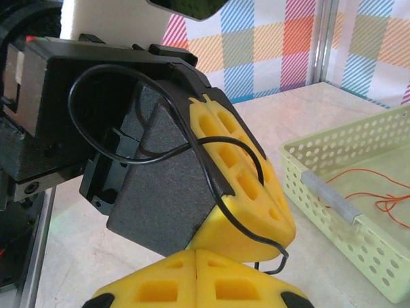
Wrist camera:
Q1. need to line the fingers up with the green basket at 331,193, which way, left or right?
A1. Right

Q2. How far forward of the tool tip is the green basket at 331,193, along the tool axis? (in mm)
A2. 172 mm

